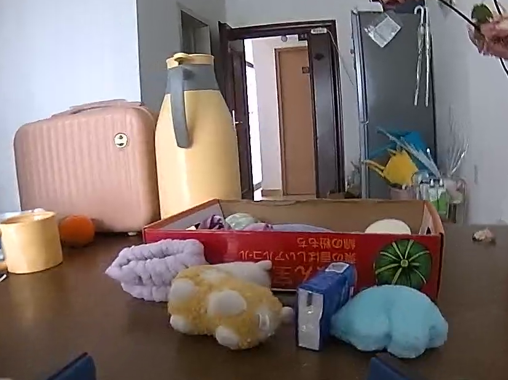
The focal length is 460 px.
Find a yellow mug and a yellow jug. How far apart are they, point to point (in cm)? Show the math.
Yellow mug: at (28, 237), depth ≈ 62.8 cm
Yellow jug: at (195, 129), depth ≈ 70.2 cm
Offset in the image plane ≈ 29.6 cm
Depth offset = 70.2 - 62.8 = 7.4 cm
Distance = √(offset in the image plane² + depth offset²) = √(29.6² + 7.4²) = 30.5 cm
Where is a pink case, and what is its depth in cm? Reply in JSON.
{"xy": [86, 160], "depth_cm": 80.7}
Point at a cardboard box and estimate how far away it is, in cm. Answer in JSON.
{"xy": [298, 254], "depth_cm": 46.4}
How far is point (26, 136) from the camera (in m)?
0.821
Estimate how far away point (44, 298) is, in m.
0.522
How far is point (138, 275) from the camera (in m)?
0.470
